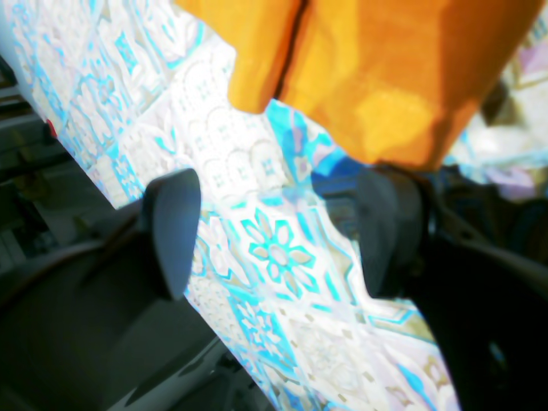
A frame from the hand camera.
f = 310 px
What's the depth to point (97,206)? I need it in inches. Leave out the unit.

79.2

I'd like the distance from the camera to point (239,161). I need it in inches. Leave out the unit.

8.1

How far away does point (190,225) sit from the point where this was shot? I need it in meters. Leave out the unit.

0.107

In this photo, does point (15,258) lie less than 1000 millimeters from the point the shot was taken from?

no

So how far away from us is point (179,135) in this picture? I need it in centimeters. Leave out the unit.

24.8

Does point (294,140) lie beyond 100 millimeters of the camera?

yes

